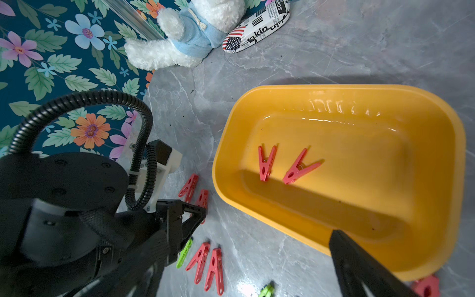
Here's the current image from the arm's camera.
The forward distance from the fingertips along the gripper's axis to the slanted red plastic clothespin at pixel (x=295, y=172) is 136mm.
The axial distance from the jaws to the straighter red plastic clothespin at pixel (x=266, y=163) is 162mm.
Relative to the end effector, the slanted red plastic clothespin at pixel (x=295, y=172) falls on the right.
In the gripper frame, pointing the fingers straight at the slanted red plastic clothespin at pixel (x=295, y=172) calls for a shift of 73mm right and 51mm down.
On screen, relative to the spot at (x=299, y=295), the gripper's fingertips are higher.
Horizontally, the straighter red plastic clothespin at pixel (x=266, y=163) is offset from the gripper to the right.
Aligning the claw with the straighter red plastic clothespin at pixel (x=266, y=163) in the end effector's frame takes 35mm right and 55mm down.
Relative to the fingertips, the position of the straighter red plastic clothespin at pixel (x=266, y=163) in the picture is higher.
